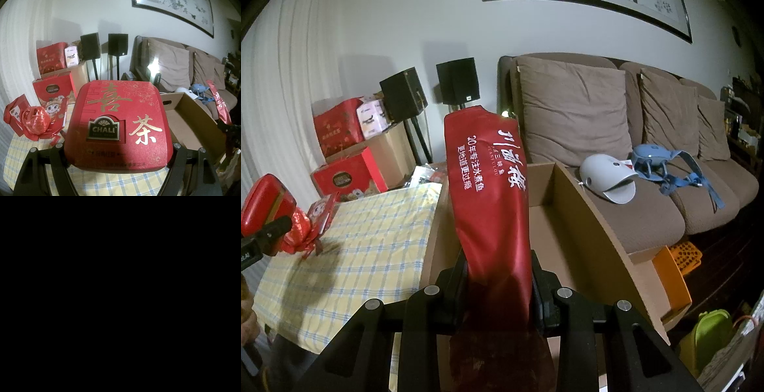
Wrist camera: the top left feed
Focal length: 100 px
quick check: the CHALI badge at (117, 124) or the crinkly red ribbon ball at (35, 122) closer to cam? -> the CHALI badge
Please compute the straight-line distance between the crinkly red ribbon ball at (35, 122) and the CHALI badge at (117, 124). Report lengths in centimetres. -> 31.4 cm
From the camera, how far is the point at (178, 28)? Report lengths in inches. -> 36.3 in
